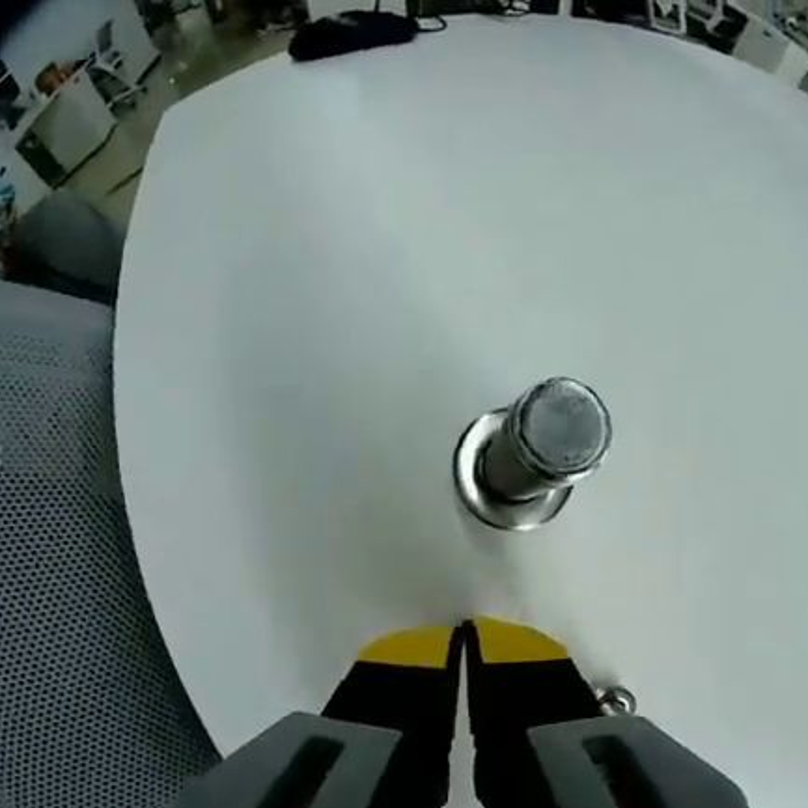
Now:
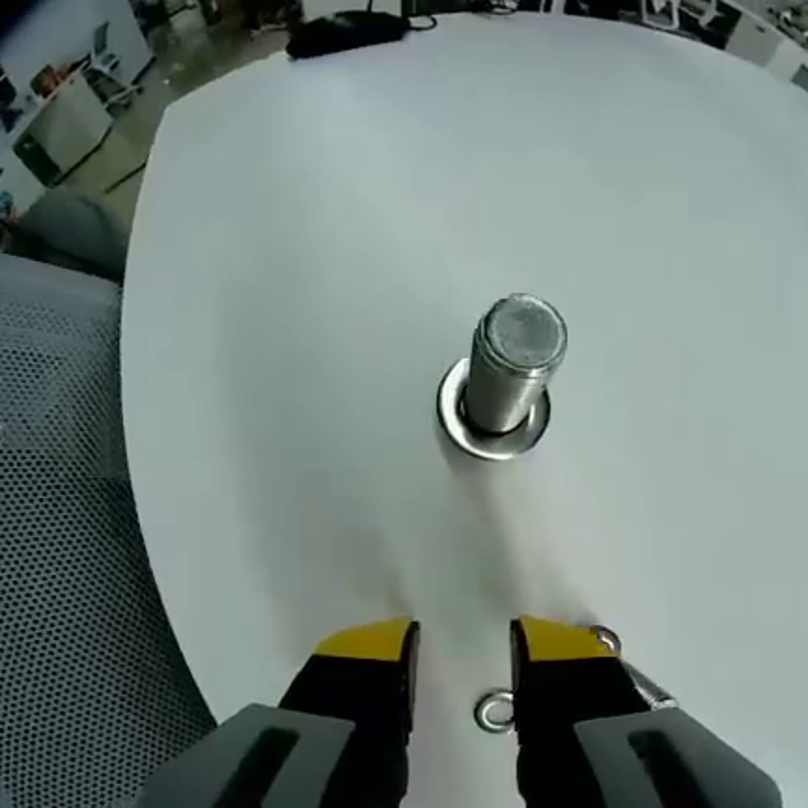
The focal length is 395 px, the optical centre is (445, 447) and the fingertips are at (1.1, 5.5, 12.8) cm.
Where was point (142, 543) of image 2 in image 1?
[135, 561]
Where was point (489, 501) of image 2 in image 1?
[506, 566]
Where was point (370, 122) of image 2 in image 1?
[377, 130]
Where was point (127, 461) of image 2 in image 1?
[121, 483]
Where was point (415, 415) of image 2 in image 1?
[429, 468]
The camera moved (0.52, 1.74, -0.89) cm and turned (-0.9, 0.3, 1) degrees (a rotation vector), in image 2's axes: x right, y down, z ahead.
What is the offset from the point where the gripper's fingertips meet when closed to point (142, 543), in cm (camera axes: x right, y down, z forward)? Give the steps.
In image 1: (135, 561)
Lens distortion: too large to triangulate
Depth by eye ≈ 14.1 cm
Right of the camera ≈ -14.2 cm
Down from the camera ≈ 4.5 cm
From the fingertips = (right, down, depth) − fingertips = (-14.2, 4.5, 14.1) − (1.1, 5.5, 12.8) = (-15.3, -1.0, 1.3) cm
Is that point where the fingertips would close? no
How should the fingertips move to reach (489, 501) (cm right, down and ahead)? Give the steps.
In image 1: (506, 566)
Lens distortion: small
Without the rotation = (506, 566) rotated by (0.9, -0.3, -1) degrees = (506, 558)
Parallax in y = 558 − 501 = 57 px
Pixels from centre = 558 − 447 = 111 px
Depth = (focal length × move down − pixels from centre × move ahead) / parallax = (395 × 1.74 − 111 × (-0.89)) / 57 = (687.3 − (-98.79)) / 57 = 786.09 / 57 = 13.8 cm
Right of the camera = (x − centre x) × depth / focal length = (489 − 445) × 13.8 / 395 = 1.5 cm
Down from the camera = (y − centre y) × depth / focal length = (501 − 447) × 13.8 / 395 = 1.9 cm
From the fingertips = (right, down, depth) − fingertips = (1.5, 1.9, 13.8) − (1.1, 5.5, 12.8) = (0.4, -3.6, 1.0) cm
Is that point where the fingertips would close? no
